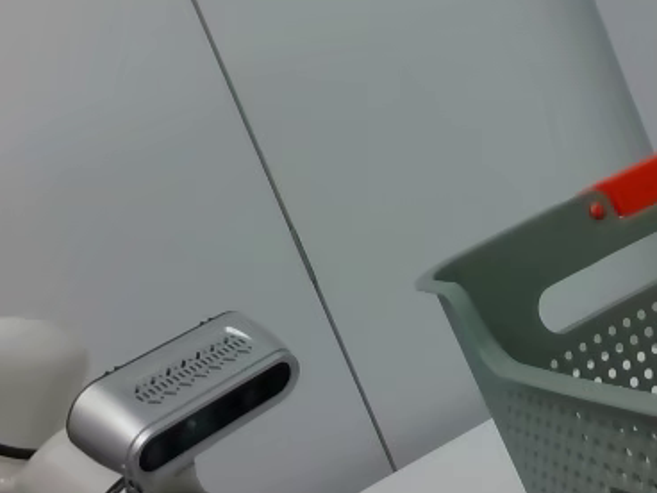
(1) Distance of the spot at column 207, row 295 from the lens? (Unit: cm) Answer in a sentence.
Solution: The depth of the spot at column 207, row 295 is 89.5 cm.
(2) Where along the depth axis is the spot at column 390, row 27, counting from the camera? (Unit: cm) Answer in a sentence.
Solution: The depth of the spot at column 390, row 27 is 92.6 cm.
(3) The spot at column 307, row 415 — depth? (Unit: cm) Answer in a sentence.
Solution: The spot at column 307, row 415 has a depth from the camera of 92.4 cm.
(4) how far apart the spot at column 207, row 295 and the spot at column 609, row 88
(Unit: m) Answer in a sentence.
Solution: From the spot at column 207, row 295 to the spot at column 609, row 88 it is 0.413 m.
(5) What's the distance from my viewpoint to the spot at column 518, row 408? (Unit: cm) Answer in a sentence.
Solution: From the lens, the spot at column 518, row 408 is about 47.3 cm away.
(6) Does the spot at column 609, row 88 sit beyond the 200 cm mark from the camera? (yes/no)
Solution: No
